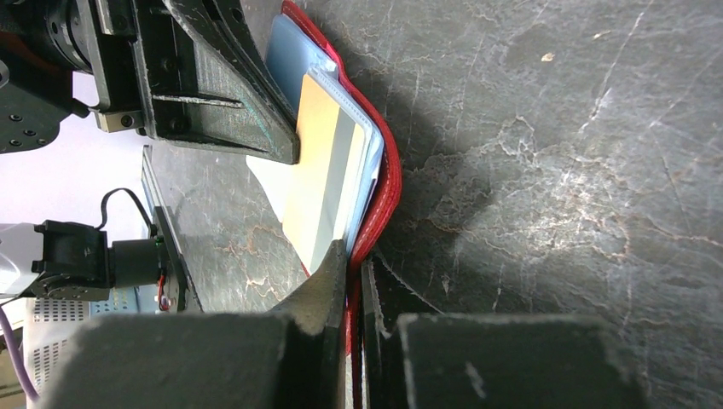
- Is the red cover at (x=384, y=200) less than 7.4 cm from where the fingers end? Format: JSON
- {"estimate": true}
